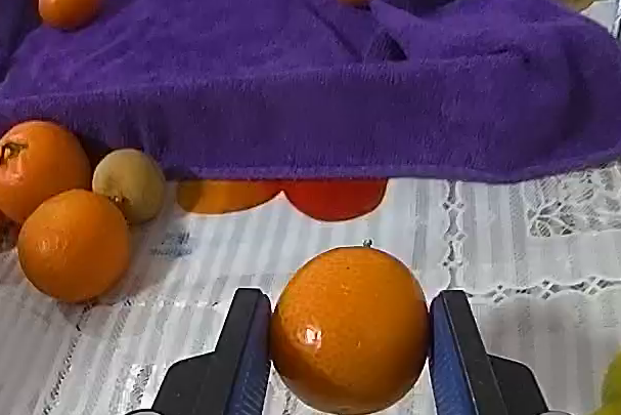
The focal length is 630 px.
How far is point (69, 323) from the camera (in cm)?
19.5
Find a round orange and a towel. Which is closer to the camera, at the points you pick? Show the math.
Round orange: pixel (351, 317), depth ≈ 10.8 cm
Towel: pixel (221, 57), depth ≈ 30.0 cm
Comparison: 10.8 < 30.0
Answer: round orange
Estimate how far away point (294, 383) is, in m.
0.11
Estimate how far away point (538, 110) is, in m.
0.20
